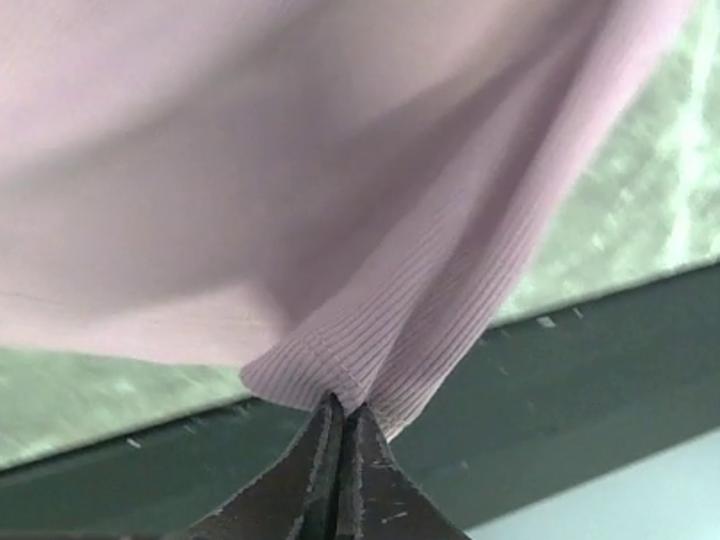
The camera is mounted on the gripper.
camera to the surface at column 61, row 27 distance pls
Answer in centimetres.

approximately 12.6 cm

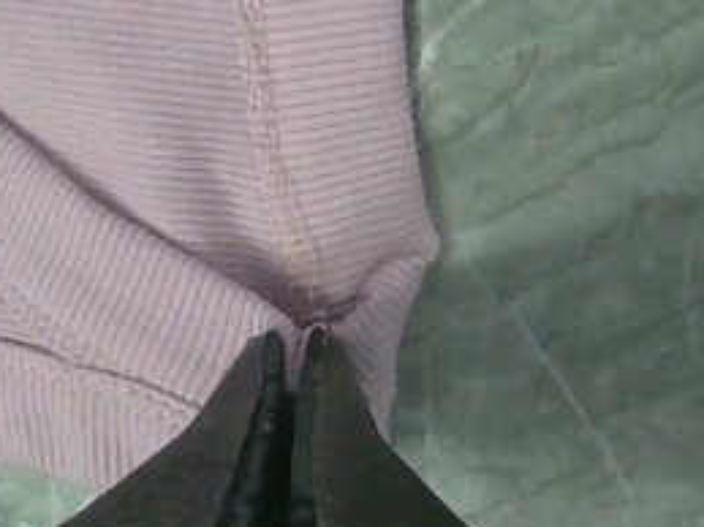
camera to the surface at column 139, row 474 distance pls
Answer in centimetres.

approximately 9.7 cm

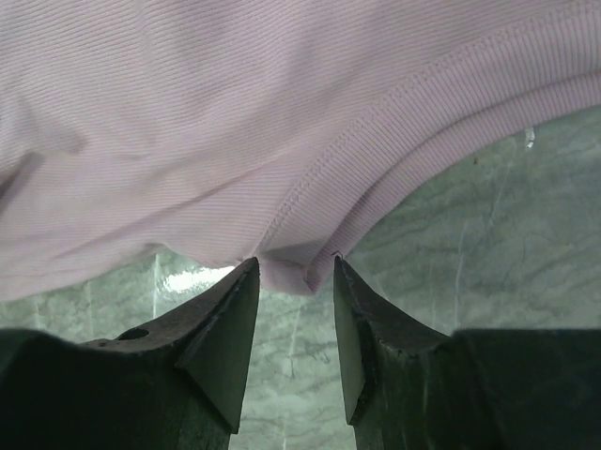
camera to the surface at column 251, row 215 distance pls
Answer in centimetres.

approximately 15.1 cm

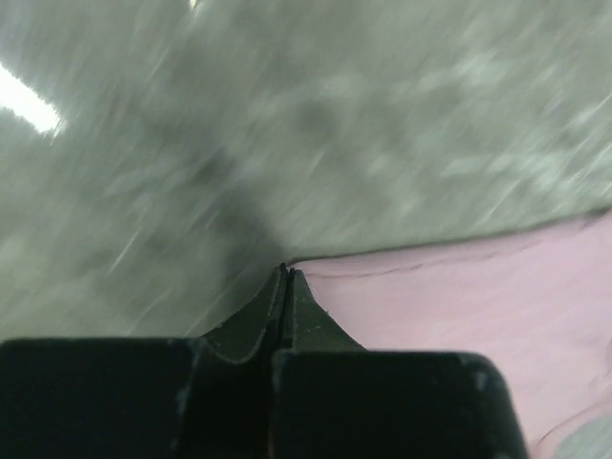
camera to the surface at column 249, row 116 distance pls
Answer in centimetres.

approximately 13.7 cm

